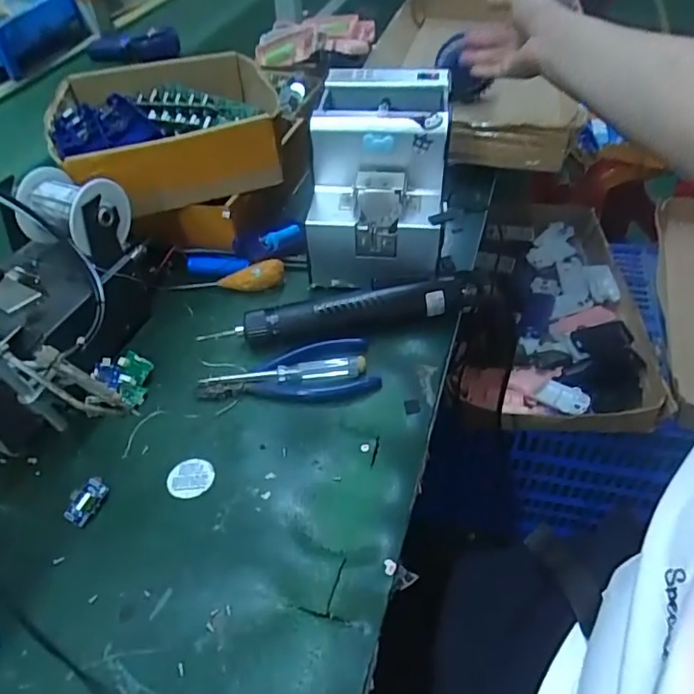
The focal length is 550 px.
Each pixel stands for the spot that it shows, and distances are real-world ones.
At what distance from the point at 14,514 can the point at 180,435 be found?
128 mm

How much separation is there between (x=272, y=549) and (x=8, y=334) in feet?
0.691

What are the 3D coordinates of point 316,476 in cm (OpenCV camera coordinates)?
(-2.3, 9.7, 41.1)

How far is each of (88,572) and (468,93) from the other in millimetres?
763

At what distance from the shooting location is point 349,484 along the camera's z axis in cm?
40.6

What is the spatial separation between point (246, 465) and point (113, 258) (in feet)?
0.692

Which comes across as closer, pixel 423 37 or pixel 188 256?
pixel 188 256

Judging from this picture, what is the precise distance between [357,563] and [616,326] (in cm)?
69.3

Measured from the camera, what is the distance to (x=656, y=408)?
756 millimetres

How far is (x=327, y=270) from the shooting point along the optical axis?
1.748ft

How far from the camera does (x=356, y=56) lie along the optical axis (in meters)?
0.832

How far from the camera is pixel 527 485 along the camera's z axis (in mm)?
1001

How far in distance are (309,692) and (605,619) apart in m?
0.183

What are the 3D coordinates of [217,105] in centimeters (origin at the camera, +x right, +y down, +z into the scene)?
(-13.2, -24.7, 56.0)

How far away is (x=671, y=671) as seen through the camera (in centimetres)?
21.8

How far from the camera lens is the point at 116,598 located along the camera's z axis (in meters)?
0.356

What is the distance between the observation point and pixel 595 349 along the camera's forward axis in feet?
2.813

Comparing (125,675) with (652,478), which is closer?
(125,675)

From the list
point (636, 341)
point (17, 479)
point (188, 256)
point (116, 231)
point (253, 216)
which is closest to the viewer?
point (17, 479)

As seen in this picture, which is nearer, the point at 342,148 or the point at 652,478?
the point at 342,148

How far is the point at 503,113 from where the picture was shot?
2.843ft

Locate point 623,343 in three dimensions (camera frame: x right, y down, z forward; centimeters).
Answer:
(43.6, -0.6, 86.3)

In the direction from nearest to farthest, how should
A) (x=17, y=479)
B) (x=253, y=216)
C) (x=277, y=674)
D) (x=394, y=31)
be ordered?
(x=277, y=674) < (x=17, y=479) < (x=253, y=216) < (x=394, y=31)
